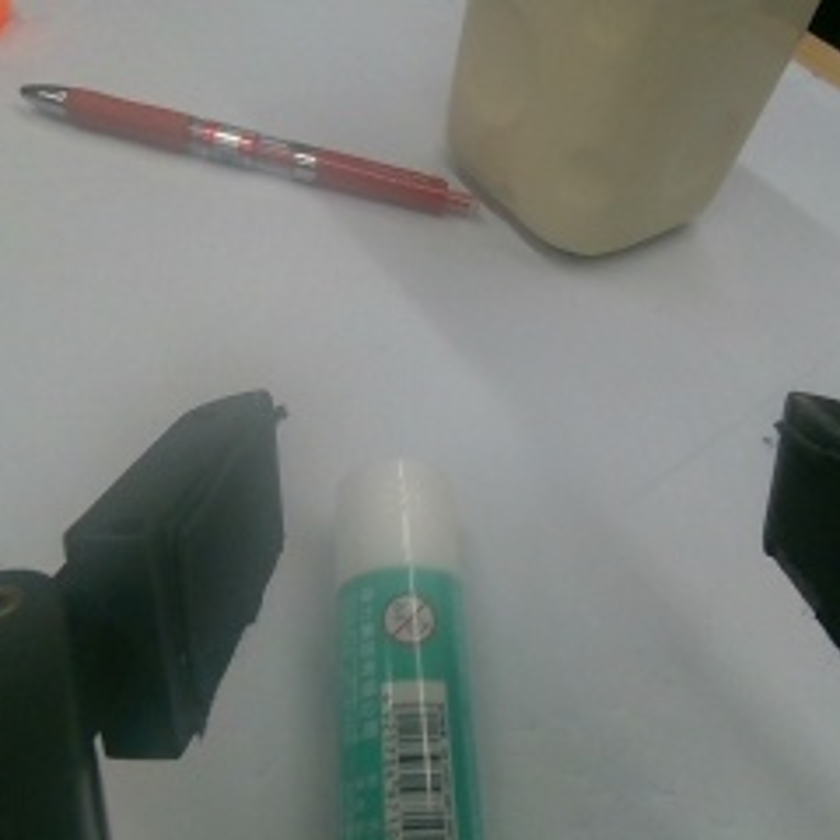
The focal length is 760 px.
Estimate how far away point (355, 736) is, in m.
0.13
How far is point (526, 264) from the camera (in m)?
0.25
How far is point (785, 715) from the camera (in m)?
0.17
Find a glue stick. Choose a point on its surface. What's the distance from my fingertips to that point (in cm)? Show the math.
Where the fingertips would meet: at (524, 464), depth ≈ 11.2 cm
Glue stick: at (407, 659), depth ≈ 13.3 cm
Forward = object depth - fingertip depth = 13.3 - 11.2 = 2.1 cm
Right of the fingertips ≈ -1.9 cm
Down from the fingertips ≈ 3.6 cm
Straight-line distance = sqrt(forward^2 + right^2 + down^2) = sqrt(2.1^2 + (-1.9)^2 + 3.6^2) = 4.6 cm
